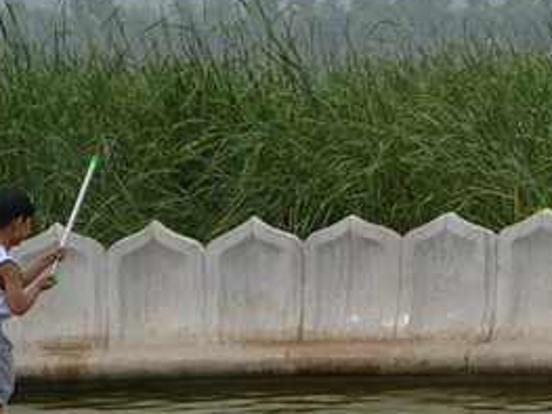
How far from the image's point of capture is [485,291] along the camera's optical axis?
1056 cm

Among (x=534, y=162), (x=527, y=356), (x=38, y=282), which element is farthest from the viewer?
(x=534, y=162)

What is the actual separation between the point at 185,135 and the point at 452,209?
6.07 feet

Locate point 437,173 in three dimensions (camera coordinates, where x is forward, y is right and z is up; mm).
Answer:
(11578, 990, 206)

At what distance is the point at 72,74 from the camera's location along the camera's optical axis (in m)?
12.5

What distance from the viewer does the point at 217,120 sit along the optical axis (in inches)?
473

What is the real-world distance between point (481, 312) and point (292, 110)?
2.24m

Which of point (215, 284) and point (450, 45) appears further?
point (450, 45)

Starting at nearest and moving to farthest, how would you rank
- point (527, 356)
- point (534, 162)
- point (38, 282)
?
point (38, 282), point (527, 356), point (534, 162)

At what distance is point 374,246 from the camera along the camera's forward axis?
10.7 meters

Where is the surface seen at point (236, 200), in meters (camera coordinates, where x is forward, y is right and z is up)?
(11.68, -0.24, 0.04)

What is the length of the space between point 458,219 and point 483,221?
947mm

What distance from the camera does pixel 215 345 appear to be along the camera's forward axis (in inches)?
418

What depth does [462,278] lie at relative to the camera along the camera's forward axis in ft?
34.7

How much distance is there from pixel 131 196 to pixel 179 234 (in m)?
0.38

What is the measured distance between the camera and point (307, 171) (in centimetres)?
1174

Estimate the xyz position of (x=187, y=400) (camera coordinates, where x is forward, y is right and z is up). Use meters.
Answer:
(9.82, -0.45, -1.00)

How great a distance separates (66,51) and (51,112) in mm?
643

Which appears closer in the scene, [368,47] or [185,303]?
[185,303]

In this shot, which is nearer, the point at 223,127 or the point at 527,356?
the point at 527,356

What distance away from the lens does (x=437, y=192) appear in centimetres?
1152

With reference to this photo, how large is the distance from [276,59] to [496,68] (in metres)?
1.46

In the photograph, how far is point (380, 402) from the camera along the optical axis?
30.9 ft
